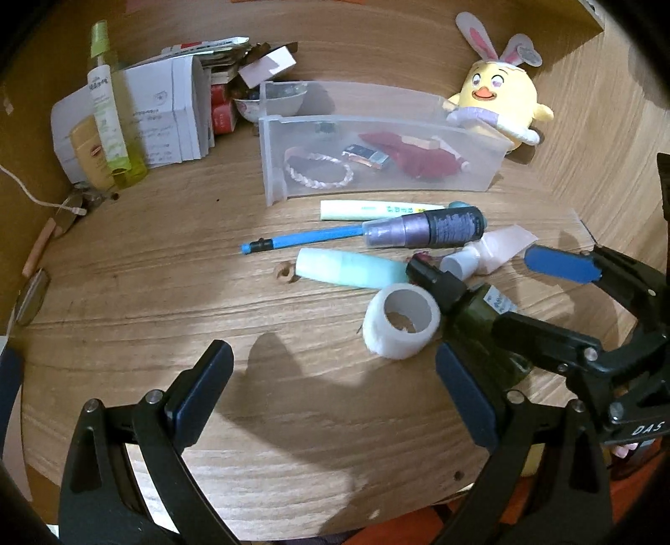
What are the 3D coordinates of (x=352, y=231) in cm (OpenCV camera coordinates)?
(1.3, -2.9, 19.0)

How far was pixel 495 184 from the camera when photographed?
0.937 feet

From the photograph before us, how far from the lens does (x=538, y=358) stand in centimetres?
7.7

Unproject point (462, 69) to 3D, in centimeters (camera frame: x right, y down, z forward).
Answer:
(24.8, -39.2, 33.9)

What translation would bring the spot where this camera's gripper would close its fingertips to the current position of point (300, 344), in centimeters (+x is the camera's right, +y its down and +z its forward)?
(-1.8, 0.6, 0.7)

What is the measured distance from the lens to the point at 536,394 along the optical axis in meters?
0.118

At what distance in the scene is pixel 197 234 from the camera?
0.184m

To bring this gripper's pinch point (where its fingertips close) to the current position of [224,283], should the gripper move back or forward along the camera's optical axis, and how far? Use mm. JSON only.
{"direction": "forward", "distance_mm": 27}

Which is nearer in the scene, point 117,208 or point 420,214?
point 420,214

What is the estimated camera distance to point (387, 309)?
143mm

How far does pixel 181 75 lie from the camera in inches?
6.65

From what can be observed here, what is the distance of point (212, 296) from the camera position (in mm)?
151

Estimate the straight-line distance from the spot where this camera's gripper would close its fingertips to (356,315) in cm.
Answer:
2.7

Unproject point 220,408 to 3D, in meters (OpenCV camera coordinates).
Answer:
(-0.059, 0.070, 0.109)

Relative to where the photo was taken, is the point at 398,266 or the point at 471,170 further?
the point at 471,170

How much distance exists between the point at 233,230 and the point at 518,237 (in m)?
0.258

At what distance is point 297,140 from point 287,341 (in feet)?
0.452

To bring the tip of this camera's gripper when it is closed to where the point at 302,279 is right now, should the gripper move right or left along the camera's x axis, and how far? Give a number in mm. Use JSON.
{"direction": "left", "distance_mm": 20}

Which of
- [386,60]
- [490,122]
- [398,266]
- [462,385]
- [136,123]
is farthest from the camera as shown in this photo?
[386,60]

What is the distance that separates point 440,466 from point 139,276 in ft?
0.755

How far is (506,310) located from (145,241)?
26.1cm

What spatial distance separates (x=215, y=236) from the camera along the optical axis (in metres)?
0.183

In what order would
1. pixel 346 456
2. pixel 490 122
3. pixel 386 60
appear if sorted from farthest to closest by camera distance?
pixel 386 60
pixel 490 122
pixel 346 456

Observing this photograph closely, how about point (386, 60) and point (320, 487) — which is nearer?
point (320, 487)

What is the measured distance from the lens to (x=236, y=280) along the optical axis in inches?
6.31

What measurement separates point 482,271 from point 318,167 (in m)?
0.152

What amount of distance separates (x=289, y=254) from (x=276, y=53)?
28.6 centimetres
